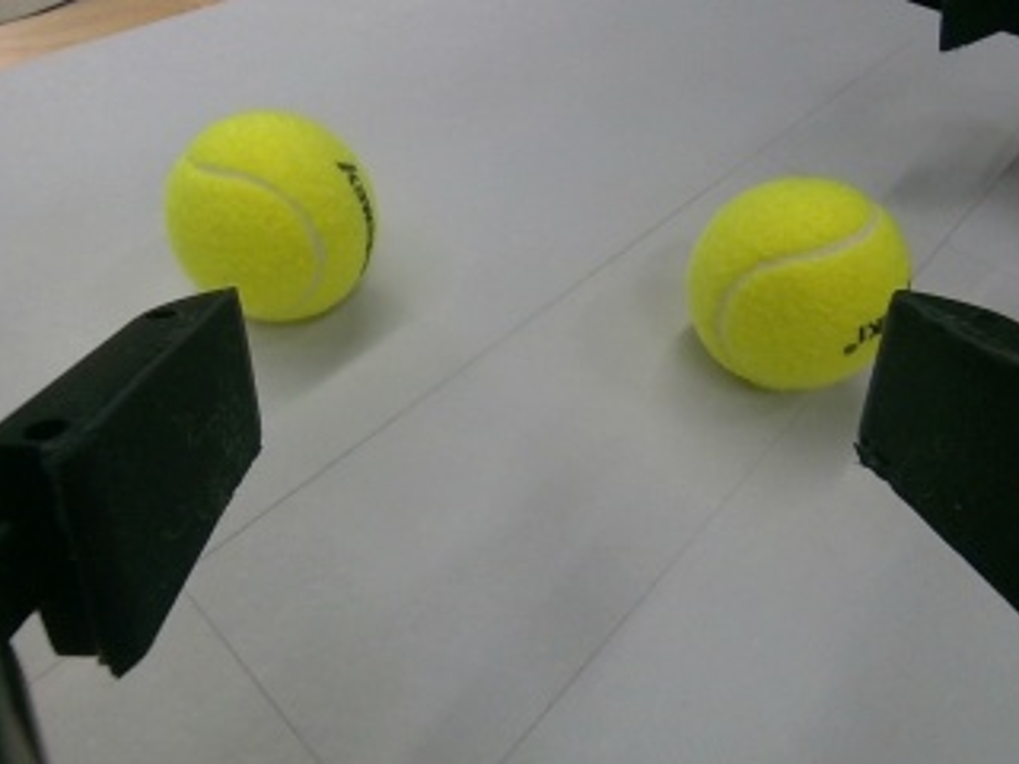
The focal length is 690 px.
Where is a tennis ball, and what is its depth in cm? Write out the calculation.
Pixel: (269, 195)
Edges: (167, 216), (374, 216)
Apparent size = 374 - 167 = 207 px
Physical size ≈ 6.1 cm
Distance = focal length · physical size / apparent size = 690 · 6.1 / 207 = 20.3 cm
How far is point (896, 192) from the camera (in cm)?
32.1
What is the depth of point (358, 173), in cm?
22.0
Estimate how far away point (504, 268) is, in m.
0.267
